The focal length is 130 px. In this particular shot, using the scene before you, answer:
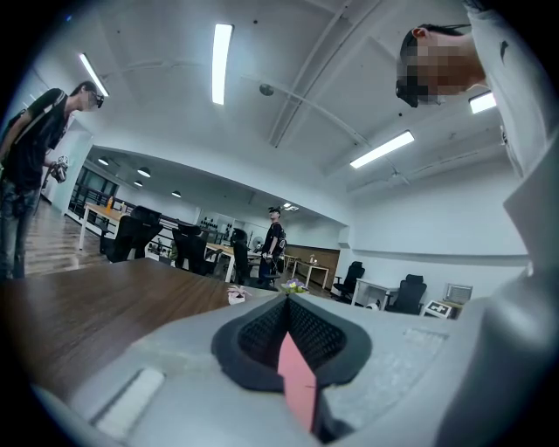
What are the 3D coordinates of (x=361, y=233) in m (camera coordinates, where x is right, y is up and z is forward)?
(2.130, -0.210, 3.219)

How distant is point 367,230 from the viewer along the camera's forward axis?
307.0cm

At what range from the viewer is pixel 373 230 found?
288.8cm

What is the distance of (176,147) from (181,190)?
6.501ft

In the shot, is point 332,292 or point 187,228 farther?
point 332,292

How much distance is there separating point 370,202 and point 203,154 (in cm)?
426.9

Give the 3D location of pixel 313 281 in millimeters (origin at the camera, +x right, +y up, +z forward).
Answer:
(1199, -2157, 4764)

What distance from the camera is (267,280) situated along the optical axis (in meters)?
1.585

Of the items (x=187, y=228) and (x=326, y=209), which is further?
(x=326, y=209)

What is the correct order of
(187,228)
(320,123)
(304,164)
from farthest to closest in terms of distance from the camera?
(304,164)
(320,123)
(187,228)

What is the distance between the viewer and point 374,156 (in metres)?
1.741

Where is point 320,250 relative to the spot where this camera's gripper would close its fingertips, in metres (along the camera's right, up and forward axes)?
(1.451, -0.883, 4.759)

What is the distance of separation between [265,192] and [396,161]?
2966 millimetres

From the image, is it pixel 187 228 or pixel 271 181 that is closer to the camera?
pixel 187 228

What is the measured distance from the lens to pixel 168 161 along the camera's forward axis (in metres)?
2.193

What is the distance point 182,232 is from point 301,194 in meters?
2.578

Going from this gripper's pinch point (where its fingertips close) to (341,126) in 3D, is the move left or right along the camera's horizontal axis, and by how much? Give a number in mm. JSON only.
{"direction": "right", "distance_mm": 994}

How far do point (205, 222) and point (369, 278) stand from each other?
203.33 inches

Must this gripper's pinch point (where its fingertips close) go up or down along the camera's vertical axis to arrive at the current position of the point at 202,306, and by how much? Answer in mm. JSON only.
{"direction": "down", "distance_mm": 228}

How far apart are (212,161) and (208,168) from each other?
0.612 ft

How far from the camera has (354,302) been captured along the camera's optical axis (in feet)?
8.165

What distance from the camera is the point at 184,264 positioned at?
146.4 cm

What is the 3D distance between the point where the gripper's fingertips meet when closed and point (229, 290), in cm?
44.2

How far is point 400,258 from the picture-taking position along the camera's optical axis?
217.7 cm

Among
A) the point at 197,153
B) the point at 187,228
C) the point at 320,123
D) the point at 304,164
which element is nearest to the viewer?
the point at 187,228

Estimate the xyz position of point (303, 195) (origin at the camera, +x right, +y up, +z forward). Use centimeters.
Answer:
(52.7, 75.2, 313.7)

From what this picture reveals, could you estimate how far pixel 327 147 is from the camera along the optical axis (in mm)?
2621
